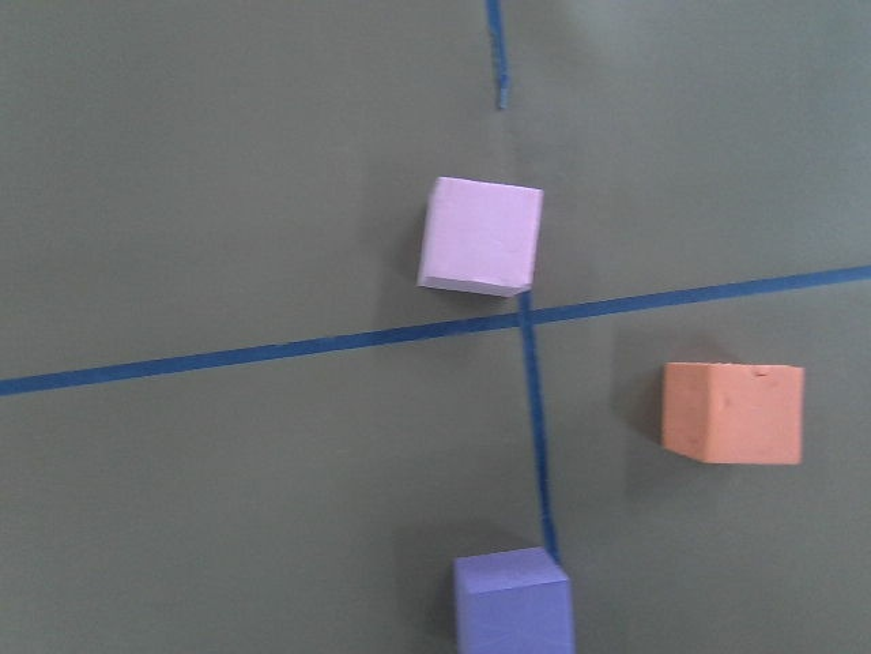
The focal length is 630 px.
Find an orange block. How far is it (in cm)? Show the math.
Position in the image: (732, 410)
Endpoints: (730, 464), (734, 365)
Span in pixels = √((734 − 730)² + (464 − 365)²) = 99 px
Actual span ≈ 6.0 cm
Depth = focal length × actual span / span in pixels = 630 × 6.0 / 99 = 38.2 cm
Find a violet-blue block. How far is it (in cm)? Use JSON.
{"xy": [512, 602], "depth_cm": 35.8}
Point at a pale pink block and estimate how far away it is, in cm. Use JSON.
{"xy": [478, 235], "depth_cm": 37.0}
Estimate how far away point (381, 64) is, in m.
0.43
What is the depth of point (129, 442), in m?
0.40
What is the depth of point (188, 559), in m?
0.40
